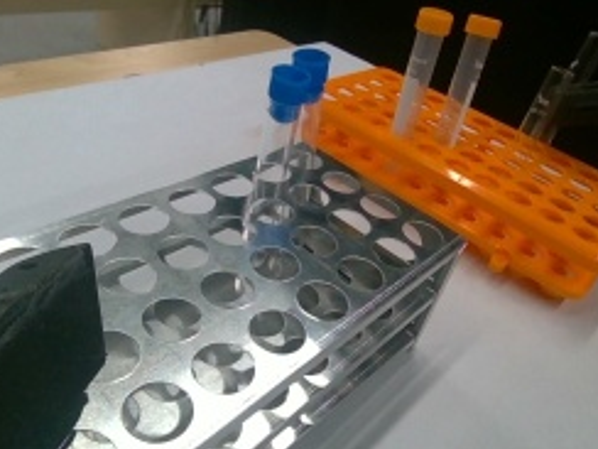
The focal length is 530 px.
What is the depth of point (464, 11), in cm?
115.2
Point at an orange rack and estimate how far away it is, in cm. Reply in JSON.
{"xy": [542, 212], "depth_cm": 33.2}
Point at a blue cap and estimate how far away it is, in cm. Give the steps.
Location: (290, 79)
Edge pixels: (283, 121), (291, 68)
Size in the image = √((291 - 283)² + (121 - 68)²) = 54 px
True size ≈ 2.1 cm
Distance from the camera = focal length × true size / size in the image = 530 × 2.1 / 54 = 20.6 cm
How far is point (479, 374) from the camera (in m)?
0.279
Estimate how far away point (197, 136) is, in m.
0.410
